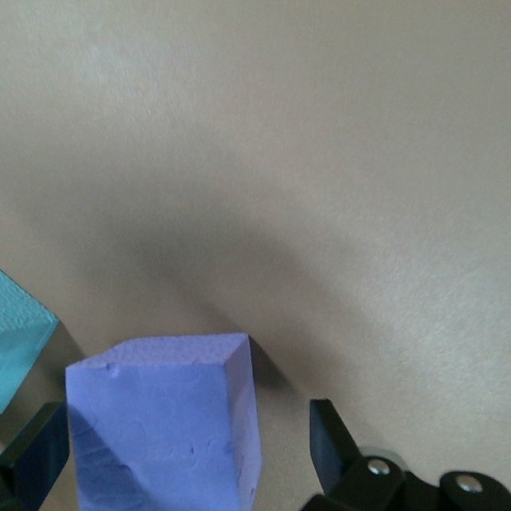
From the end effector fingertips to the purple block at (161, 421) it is 3.4 cm.
